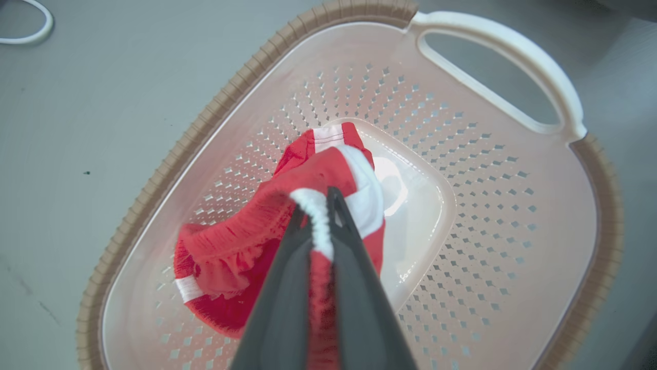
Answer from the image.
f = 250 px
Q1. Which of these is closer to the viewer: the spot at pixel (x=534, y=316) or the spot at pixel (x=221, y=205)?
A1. the spot at pixel (x=534, y=316)

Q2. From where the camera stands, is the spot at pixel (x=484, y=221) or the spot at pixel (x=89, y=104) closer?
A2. the spot at pixel (x=484, y=221)

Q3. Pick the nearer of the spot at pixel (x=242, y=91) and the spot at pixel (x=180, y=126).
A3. the spot at pixel (x=242, y=91)

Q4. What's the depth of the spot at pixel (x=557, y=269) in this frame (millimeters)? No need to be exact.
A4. approximately 142 millimeters

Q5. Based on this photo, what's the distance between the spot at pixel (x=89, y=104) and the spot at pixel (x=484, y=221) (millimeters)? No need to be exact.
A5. approximately 477 millimeters

